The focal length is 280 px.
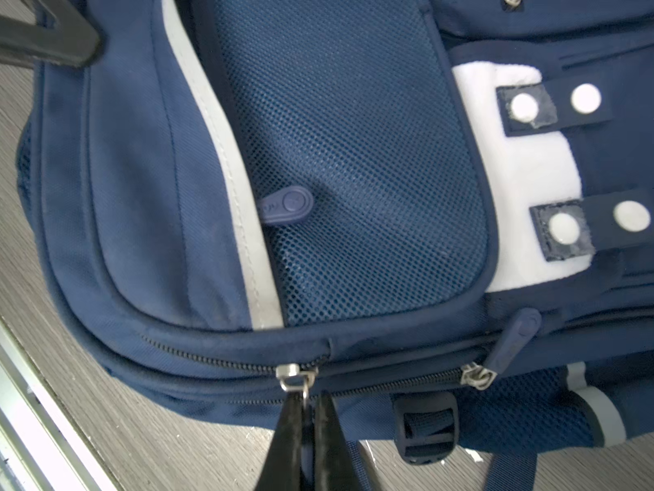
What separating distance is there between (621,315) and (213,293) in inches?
6.86

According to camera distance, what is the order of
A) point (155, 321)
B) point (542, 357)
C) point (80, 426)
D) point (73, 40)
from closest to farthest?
point (155, 321)
point (73, 40)
point (542, 357)
point (80, 426)

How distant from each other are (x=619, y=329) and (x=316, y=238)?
0.142 metres

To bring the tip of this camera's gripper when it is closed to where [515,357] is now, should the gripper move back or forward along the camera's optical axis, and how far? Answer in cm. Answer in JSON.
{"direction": "forward", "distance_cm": 3.1}

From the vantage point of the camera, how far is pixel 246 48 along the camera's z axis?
0.109 m

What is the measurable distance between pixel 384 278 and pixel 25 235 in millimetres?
349

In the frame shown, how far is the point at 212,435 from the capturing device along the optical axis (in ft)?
0.696

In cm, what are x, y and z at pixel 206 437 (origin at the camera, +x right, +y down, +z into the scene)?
(-9.6, 14.3, 21.2)

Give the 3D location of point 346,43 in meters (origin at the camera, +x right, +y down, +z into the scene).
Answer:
(0.008, -0.078, 0.115)

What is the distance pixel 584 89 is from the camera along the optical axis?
131 millimetres

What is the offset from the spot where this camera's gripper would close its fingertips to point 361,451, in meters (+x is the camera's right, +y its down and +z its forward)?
(0.032, 0.091, 0.109)

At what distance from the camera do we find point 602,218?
0.121m

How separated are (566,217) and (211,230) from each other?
0.141 metres

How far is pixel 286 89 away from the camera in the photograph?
106 millimetres

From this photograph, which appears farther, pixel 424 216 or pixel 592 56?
pixel 592 56

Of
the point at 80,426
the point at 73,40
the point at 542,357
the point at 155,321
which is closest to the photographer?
the point at 155,321

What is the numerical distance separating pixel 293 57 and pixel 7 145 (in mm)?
356

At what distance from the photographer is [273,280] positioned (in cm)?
8.6

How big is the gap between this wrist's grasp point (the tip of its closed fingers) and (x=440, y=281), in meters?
0.061

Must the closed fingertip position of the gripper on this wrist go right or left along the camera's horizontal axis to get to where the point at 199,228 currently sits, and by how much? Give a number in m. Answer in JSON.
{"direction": "left", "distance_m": 0.036}

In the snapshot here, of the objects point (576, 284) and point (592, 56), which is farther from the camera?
point (592, 56)

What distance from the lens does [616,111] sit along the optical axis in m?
0.136

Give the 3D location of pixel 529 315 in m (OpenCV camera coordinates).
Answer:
(0.075, 0.024, 0.107)

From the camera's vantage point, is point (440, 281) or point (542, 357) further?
point (542, 357)

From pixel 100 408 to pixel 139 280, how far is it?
0.225 meters

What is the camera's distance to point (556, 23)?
140 mm

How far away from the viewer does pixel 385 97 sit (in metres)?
0.113
